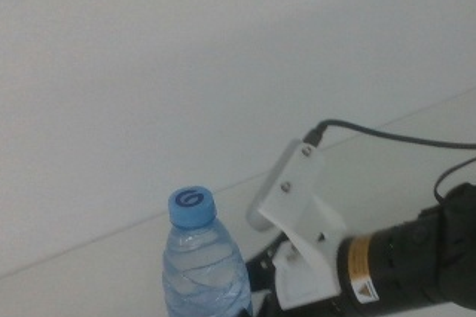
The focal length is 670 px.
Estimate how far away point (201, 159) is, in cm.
72.0
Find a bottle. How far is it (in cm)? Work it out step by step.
Location: (206, 279)
Edge pixels: (165, 287), (245, 273)
Apparent size = √((245 − 165)² + (287 − 273)²) = 81 px
Actual size ≈ 5.9 cm
Depth = focal length × actual size ÷ apparent size = 670 × 5.9 ÷ 81 = 48.8 cm
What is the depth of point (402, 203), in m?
0.72
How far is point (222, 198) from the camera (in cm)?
74.7
